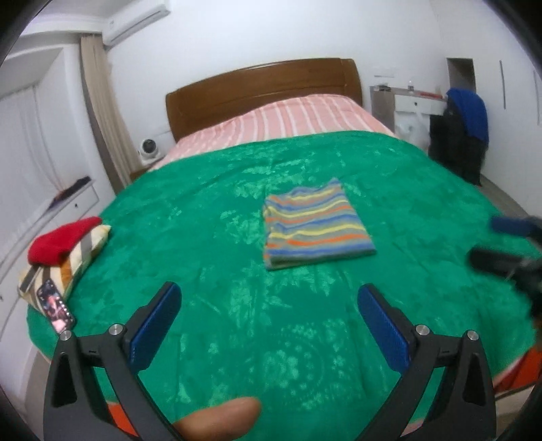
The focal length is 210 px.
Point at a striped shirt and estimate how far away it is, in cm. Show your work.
Location: (314, 225)
Endpoints: (265, 230), (358, 215)
Size in pixels = sqrt((358 - 265)^2 + (230 - 215)^2) = 94 px
True size: about 18.2 cm
Depth = focal length * true size / size in pixels = 210 * 18.2 / 94 = 40.7 cm
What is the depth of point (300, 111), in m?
1.284
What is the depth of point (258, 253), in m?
0.352
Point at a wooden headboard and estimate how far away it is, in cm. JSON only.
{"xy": [264, 91], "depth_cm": 152.4}
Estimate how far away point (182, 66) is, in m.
1.401
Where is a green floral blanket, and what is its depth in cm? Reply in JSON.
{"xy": [236, 339], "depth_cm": 22.9}
